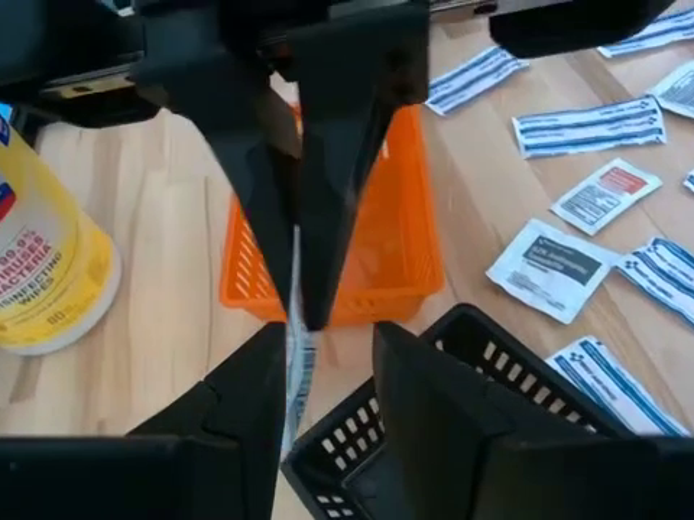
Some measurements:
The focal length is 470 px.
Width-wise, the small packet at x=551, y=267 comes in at 5.2 cm.
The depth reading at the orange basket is 29.4 cm.
